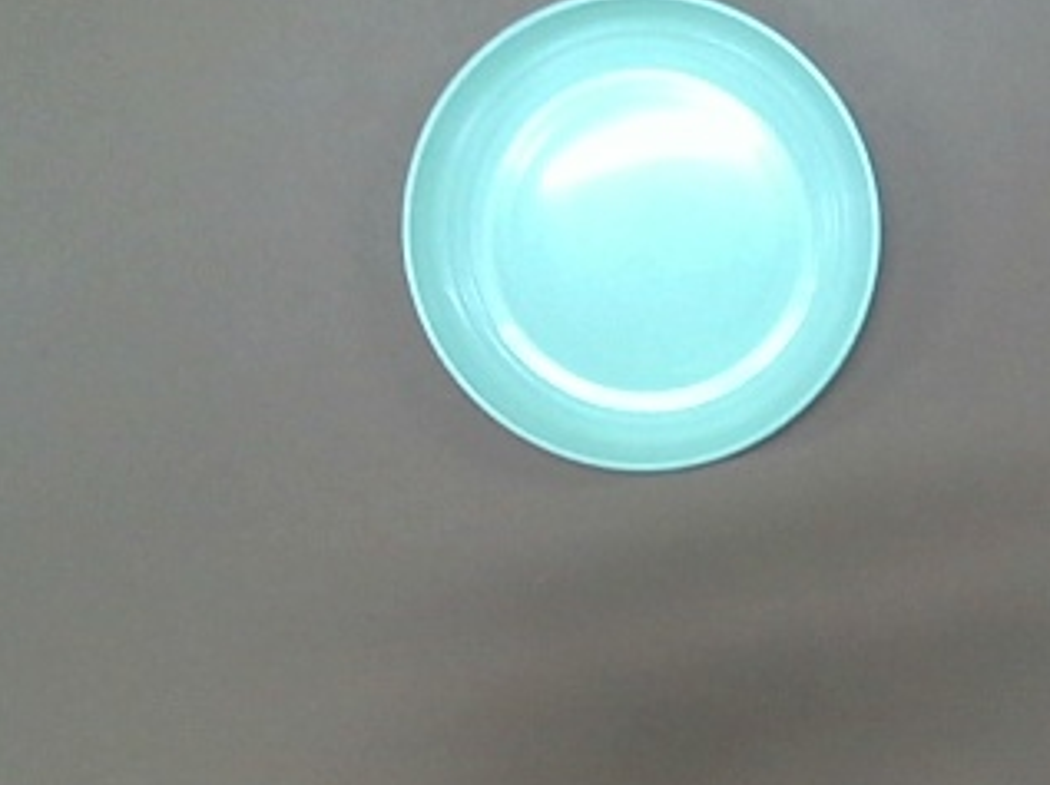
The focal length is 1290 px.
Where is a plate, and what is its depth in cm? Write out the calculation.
Position in the image: (637, 230)
Endpoints: (405, 230), (879, 230)
Size in pixels = 879 − 405 = 474 px
True size ≈ 19.7 cm
Depth = focal length × true size ÷ size in pixels = 1290 × 19.7 ÷ 474 = 53.6 cm
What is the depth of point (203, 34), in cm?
54.8
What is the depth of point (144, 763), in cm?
59.0
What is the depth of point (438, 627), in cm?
57.9
